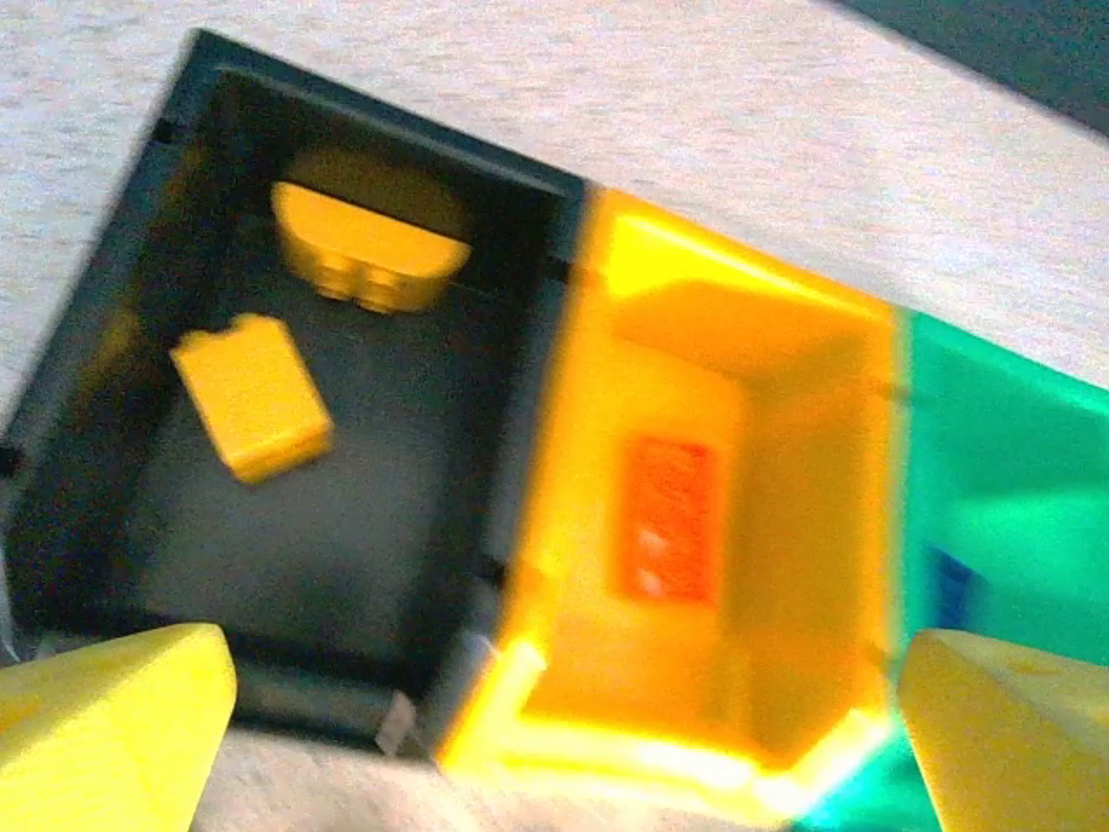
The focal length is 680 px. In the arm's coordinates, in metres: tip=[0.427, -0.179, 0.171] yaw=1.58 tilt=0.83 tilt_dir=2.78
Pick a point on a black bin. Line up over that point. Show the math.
Black bin: at (373, 555)
Spot straight below the gripper: (403, 631)
Gap right in the picture ≈ -0.012 m
Gap up in the picture ≈ 0.026 m
Picture right, in the arm's axes = (cos(yaw), sin(yaw)) = (cos(1.58), sin(1.58)) = (-0.009, 1.000)
Picture up, in the arm's axes = (-sin(yaw), cos(yaw)) = (-1.000, -0.009)
Move = gap right × picture right + gap up × picture up = -0.012 × (-0.009, 1.000) + 0.026 × (-1.000, -0.009) = (-0.026, -0.012) m
Target = tip + move = (0.427, -0.179) + (-0.026, -0.012) = (0.401, -0.191) m
Length of the move = √((-0.026)² + (-0.012)²) = 0.029 m
Lined up before the move (within 0.02 m)? 0.029 ≥ 0.02, so no
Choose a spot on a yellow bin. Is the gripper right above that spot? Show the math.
Yellow bin: at (797, 416)
Spot straight below the gripper: (403, 631)
Gap right in the picture ≈ 0.142 m
Gap up in the picture ≈ 0.081 m
Picture right, in the arm's axes = (cos(yaw), sin(yaw)) = (cos(1.58), sin(1.58)) = (-0.009, 1.000)
Picture up, in the arm's axes = (-sin(yaw), cos(yaw)) = (-1.000, -0.009)
Move = gap right × picture right + gap up × picture up = 0.142 × (-0.009, 1.000) + 0.081 × (-1.000, -0.009) = (-0.082, 0.141) m
Target = tip + move = (0.427, -0.179) + (-0.082, 0.141) = (0.345, -0.038) m
Length of the move = √((-0.082)² + 0.141²) = 0.163 m
Lined up (within 0.02 m)? 0.163 ≥ 0.02, so no
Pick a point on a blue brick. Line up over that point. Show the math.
Blue brick: at (945, 581)
Spot straight below the gripper: (403, 631)
Gap right in the picture ≈ 0.223 m
Gap up in the picture ≈ 0.019 m
Picture right, in the arm's axes = (cos(yaw), sin(yaw)) = (cos(1.58), sin(1.58)) = (-0.009, 1.000)
Picture up, in the arm's axes = (-sin(yaw), cos(yaw)) = (-1.000, -0.009)
Move = gap right × picture right + gap up × picture up = 0.223 × (-0.009, 1.000) + 0.019 × (-1.000, -0.009) = (-0.021, 0.223) m
Target = tip + move = (0.427, -0.179) + (-0.021, 0.223) = (0.406, 0.044) m
Length of the move = √((-0.021)² + 0.223²) = 0.224 m
Lined up before the move (within 0.02 m)? 0.224 ≥ 0.02, so no
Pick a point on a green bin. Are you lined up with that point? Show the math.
Green bin: at (1023, 487)
Spot straight below the gripper: (403, 631)
Gap right in the picture ≈ 0.263 m
Gap up in the picture ≈ 0.060 m
Picture right, in the arm's axes = (cos(yaw), sin(yaw)) = (cos(1.58), sin(1.58)) = (-0.009, 1.000)
Picture up, in the arm's axes = (-sin(yaw), cos(yaw)) = (-1.000, -0.009)
Move = gap right × picture right + gap up × picture up = 0.263 × (-0.009, 1.000) + 0.060 × (-1.000, -0.009) = (-0.062, 0.262) m
Target = tip + move = (0.427, -0.179) + (-0.062, 0.262) = (0.365, 0.083) m
Length of the move = √((-0.062)² + 0.262²) = 0.269 m
Lined up (within 0.02 m)? 0.269 ≥ 0.02, so no
